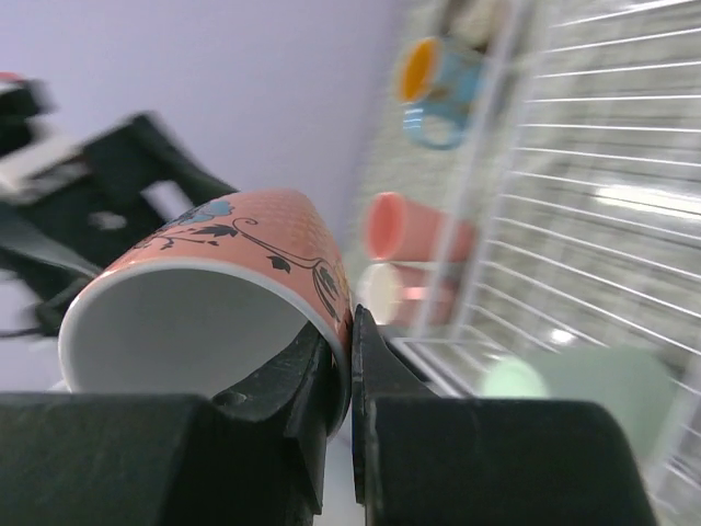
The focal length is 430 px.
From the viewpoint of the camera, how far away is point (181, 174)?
311 mm

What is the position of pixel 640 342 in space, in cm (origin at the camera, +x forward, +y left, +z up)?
(38.5, -25.4, -7.4)

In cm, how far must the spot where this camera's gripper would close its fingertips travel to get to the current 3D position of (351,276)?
71.9

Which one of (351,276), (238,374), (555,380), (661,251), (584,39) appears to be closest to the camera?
(238,374)

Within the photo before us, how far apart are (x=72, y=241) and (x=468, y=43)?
0.496 m

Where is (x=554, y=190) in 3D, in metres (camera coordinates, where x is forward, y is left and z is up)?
(0.486, -0.222, 0.080)

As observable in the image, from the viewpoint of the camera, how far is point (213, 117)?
75.8 centimetres

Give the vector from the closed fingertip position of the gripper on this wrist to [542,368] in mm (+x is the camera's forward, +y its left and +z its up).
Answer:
(132, -126, -53)

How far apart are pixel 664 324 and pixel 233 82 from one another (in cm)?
72.3

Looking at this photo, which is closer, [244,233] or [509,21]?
[244,233]

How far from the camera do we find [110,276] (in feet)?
0.349

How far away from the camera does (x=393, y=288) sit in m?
0.567

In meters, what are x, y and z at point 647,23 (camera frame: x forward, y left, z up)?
(0.418, -0.284, 0.233)

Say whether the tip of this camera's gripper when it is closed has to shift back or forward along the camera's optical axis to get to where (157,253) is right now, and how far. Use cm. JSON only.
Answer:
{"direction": "back", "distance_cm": 4.2}

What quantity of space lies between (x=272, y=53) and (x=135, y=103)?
0.821ft

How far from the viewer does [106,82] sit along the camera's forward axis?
677 millimetres

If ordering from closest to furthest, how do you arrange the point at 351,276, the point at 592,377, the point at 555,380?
the point at 555,380 < the point at 592,377 < the point at 351,276

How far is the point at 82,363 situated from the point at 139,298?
0.025m

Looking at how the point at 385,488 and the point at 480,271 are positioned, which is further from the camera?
the point at 480,271

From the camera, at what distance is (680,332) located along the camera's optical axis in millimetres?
358

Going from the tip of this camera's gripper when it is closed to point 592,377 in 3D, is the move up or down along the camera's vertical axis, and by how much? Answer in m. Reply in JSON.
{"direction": "down", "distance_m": 0.064}

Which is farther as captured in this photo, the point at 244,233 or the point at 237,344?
the point at 237,344

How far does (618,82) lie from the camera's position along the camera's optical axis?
1.431ft

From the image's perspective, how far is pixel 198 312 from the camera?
15.7 centimetres

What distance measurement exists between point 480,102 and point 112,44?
0.570 meters

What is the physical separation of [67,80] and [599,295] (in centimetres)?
78.9

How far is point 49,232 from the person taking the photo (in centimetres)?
28.6
